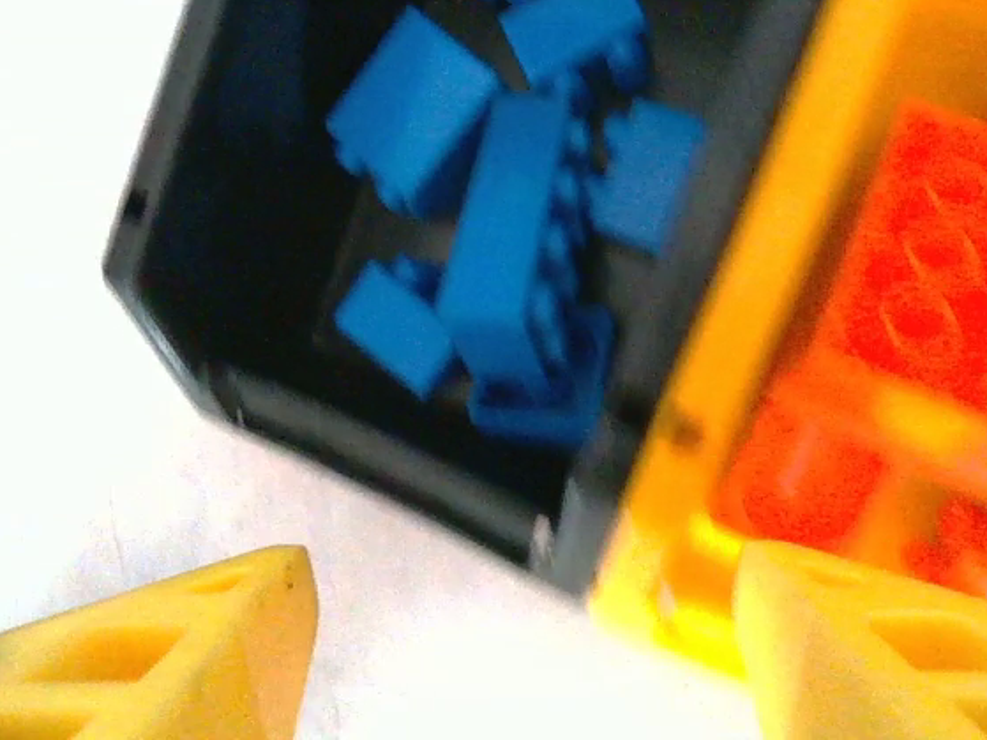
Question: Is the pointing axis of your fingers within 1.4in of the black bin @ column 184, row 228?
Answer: no

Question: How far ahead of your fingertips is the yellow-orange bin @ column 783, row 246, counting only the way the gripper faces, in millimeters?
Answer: Approx. 37mm.

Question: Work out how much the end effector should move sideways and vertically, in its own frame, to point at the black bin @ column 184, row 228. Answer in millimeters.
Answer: It's 76mm to the left and 21mm up.

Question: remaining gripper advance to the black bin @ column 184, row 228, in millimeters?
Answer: I'd say 82mm.

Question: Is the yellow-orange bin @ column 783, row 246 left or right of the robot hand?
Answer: right

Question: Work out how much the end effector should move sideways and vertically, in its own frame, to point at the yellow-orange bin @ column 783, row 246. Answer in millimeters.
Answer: You'd move 42mm to the right and 34mm up.

